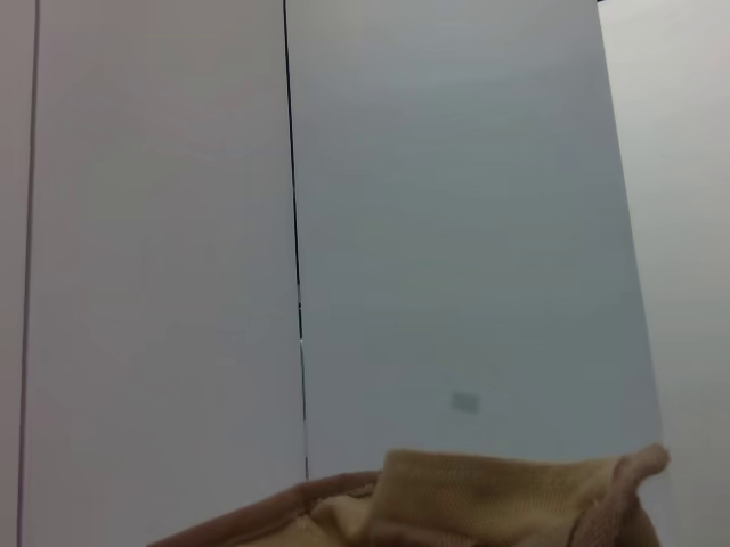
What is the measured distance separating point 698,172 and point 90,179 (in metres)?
1.42

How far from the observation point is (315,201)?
0.91 m

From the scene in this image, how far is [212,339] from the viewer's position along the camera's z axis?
2.346 ft

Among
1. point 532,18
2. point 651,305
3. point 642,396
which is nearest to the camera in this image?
point 642,396

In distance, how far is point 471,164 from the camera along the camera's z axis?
33.04 inches

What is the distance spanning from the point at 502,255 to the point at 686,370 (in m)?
0.96

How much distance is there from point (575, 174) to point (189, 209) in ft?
1.40

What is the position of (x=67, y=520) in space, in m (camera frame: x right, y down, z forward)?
(-0.215, 0.181, 0.521)

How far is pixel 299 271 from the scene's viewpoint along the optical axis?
0.89 m

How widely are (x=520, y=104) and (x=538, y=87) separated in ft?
0.09

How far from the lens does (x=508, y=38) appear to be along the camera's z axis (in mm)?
856

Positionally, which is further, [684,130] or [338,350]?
[684,130]

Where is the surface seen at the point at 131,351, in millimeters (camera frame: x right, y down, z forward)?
(-197, 66, 609)

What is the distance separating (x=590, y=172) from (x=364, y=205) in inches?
10.69

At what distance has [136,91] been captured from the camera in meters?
0.67

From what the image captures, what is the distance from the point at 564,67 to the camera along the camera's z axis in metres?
0.82

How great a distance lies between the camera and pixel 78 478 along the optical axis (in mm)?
535

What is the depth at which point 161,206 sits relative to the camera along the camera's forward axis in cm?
67.6

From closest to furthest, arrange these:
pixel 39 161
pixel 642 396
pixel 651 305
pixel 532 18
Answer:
pixel 39 161 < pixel 642 396 < pixel 532 18 < pixel 651 305

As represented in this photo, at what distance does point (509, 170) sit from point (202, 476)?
48.0cm

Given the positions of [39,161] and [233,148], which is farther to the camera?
[233,148]

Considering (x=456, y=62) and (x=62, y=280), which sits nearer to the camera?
(x=62, y=280)

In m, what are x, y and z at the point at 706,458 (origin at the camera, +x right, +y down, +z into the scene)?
(0.749, 0.392, 1.507)
